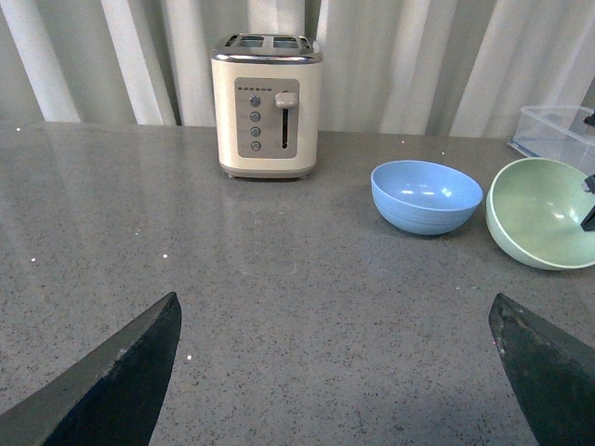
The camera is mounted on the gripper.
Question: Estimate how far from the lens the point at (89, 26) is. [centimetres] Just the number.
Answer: 69.8

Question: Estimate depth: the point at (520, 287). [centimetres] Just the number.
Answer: 38.7

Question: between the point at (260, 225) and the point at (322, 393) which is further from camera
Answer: point at (260, 225)

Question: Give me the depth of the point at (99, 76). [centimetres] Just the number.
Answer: 75.2

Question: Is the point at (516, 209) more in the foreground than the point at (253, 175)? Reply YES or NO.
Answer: YES

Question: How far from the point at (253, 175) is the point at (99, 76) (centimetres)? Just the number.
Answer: 45.5

